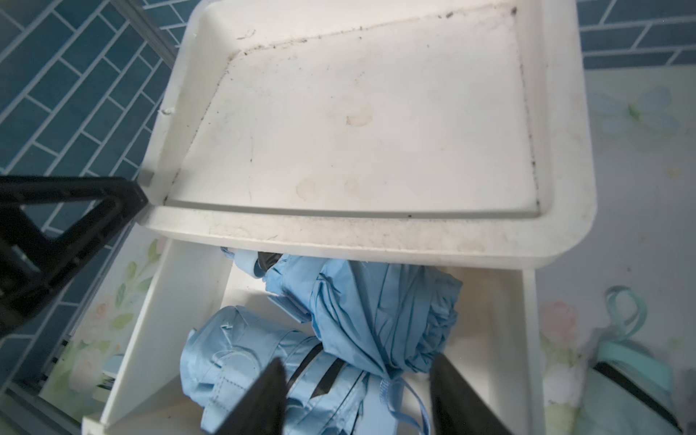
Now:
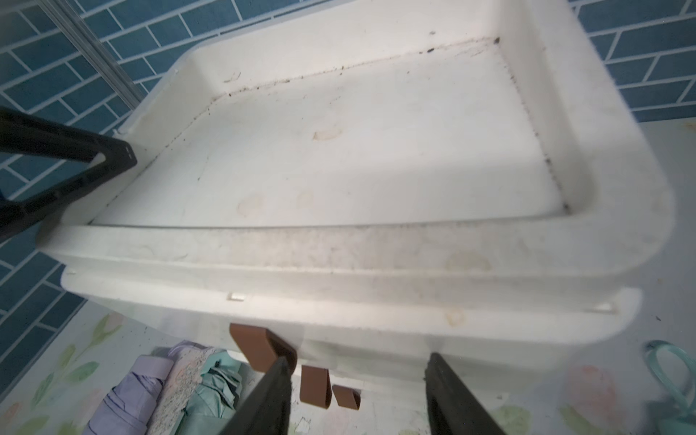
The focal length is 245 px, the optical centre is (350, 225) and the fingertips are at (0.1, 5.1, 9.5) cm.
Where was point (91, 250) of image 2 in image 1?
[192, 228]
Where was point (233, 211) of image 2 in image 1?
[293, 194]
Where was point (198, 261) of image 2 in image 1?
[287, 240]
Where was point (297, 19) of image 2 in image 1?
out of view
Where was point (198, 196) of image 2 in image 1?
[257, 177]
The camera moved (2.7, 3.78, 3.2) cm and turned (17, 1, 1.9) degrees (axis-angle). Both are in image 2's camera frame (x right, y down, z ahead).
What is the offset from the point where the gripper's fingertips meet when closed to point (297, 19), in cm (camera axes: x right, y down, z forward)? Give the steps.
In image 1: out of view, so can't triangulate
Estimated depth: about 18.8 cm
Right of the camera: about -4.1 cm
Down from the camera: about -14.9 cm
Offset = (right, down, depth) - fingertips = (-4.1, -14.9, 18.8) - (0.1, 5.1, 9.5) = (-4.2, -20.0, 9.3) cm
If I closed now, would that point be between the fingertips? no
